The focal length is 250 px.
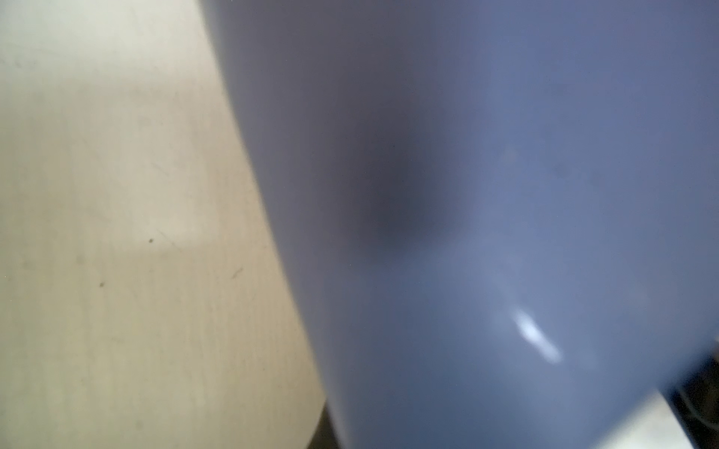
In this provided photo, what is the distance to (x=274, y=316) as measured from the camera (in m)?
0.091

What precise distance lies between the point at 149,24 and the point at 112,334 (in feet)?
0.306

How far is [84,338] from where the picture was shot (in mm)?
76

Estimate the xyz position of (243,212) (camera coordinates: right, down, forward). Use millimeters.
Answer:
(-41, -4, 88)

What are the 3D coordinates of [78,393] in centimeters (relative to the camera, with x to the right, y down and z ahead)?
(-8.5, 4.8, 7.5)

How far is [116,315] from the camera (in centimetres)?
7.8

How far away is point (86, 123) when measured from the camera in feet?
0.249

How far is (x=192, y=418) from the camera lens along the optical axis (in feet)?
0.276

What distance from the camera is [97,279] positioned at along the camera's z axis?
7.7 centimetres

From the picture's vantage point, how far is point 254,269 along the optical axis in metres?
0.089

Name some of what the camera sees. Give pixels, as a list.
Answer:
- paper (467,233)

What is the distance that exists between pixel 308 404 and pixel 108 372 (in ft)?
0.213

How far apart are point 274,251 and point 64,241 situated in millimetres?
60

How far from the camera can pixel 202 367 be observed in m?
0.085

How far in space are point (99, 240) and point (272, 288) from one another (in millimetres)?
53
